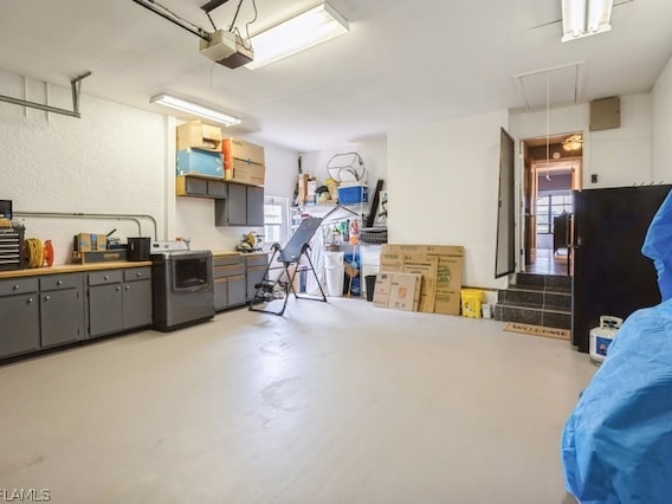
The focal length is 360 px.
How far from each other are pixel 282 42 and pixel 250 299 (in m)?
4.13

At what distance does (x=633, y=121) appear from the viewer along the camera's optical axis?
461 centimetres

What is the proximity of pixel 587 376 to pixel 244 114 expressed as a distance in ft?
17.3

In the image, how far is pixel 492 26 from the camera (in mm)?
3062

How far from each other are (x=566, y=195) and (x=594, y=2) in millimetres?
11072

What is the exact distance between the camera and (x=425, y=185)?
238 inches

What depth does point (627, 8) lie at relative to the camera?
2.81 m

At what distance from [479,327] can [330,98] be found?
11.8ft

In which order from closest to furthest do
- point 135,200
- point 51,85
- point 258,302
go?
point 51,85 → point 135,200 → point 258,302

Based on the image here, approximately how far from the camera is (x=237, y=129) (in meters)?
6.31

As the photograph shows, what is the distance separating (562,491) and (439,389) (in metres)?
1.17

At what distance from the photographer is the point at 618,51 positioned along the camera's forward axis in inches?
137

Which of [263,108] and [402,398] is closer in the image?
[402,398]

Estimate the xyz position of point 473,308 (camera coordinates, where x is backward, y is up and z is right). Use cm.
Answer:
(-528, -83, 204)

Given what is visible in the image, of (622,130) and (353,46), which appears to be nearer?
(353,46)

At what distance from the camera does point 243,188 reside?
6.41 metres

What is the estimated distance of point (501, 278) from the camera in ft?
17.5

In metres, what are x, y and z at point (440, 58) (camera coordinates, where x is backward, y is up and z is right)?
(-3.63, 1.96, 1.06)

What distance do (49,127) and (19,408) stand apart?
3.27 metres

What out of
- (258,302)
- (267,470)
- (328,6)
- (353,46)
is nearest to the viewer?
(267,470)

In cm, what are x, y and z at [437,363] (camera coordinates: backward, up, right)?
(-343, -107, 97)

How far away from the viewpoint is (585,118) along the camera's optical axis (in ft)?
16.2

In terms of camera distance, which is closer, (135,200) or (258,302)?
(135,200)
